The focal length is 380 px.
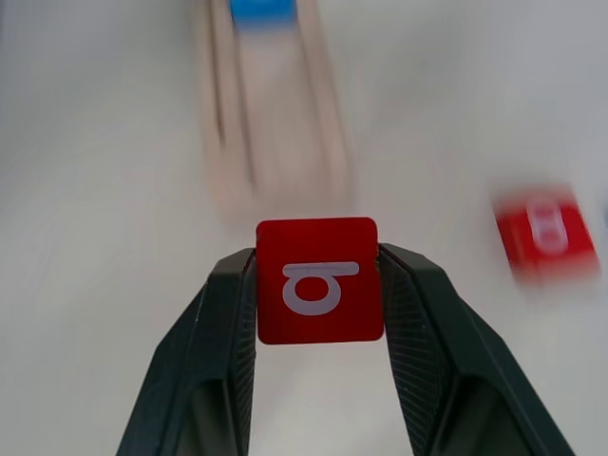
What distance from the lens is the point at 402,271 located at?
8.0 centimetres

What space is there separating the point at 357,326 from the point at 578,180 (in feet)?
0.471

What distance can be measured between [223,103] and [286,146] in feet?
0.129

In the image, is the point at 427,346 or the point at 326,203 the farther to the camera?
the point at 326,203

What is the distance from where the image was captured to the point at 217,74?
189 millimetres

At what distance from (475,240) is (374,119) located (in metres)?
0.075

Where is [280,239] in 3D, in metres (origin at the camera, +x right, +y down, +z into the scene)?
(-0.005, 0.003, 0.097)

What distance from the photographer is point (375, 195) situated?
173 millimetres

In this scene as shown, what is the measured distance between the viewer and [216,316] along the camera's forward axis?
0.067m

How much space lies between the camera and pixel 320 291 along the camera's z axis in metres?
0.096

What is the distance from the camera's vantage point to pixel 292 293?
0.096m

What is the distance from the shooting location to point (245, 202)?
171 mm

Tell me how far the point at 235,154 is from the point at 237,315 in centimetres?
12.2

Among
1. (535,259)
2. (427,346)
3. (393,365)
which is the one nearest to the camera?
(427,346)

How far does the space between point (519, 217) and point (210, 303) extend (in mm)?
152

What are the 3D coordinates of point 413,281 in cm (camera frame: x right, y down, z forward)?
(2.2, 1.0, 7.3)

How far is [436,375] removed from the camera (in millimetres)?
62

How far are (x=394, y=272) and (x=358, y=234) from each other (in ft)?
0.056

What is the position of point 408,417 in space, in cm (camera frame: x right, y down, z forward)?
(2.3, 4.0, 7.9)

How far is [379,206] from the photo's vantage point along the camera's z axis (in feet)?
0.564

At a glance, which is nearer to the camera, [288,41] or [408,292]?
[408,292]

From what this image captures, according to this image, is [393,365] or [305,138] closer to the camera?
[393,365]

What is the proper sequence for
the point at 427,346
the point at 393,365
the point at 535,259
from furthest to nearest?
the point at 535,259
the point at 393,365
the point at 427,346
